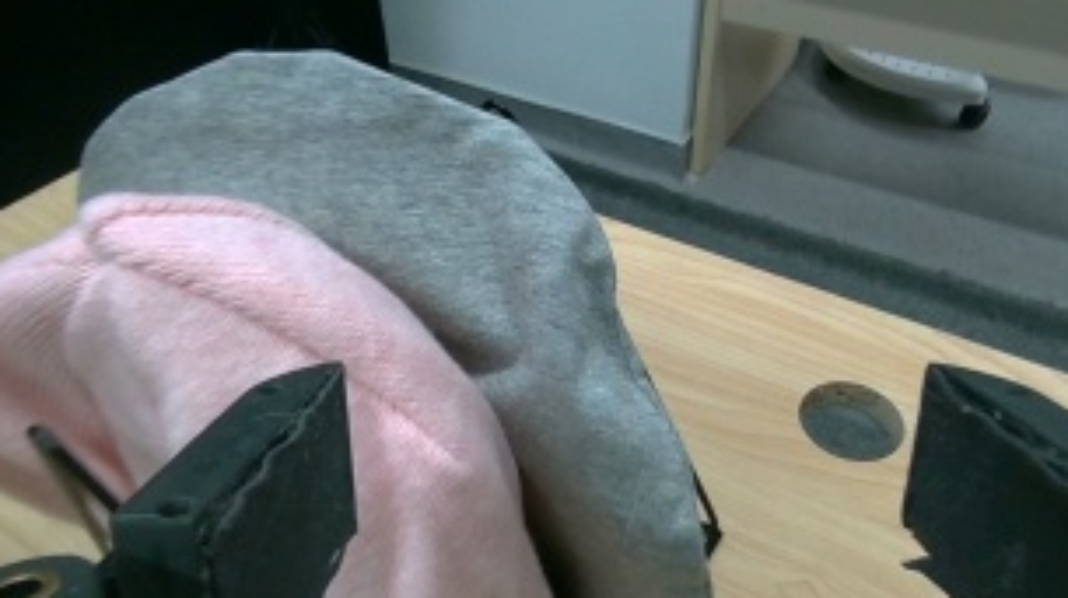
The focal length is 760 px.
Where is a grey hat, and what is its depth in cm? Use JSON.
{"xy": [421, 183], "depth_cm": 16.6}
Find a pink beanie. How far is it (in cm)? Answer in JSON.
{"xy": [106, 340], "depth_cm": 14.9}
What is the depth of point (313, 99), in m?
0.164
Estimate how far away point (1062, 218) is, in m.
1.427
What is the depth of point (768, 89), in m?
1.770
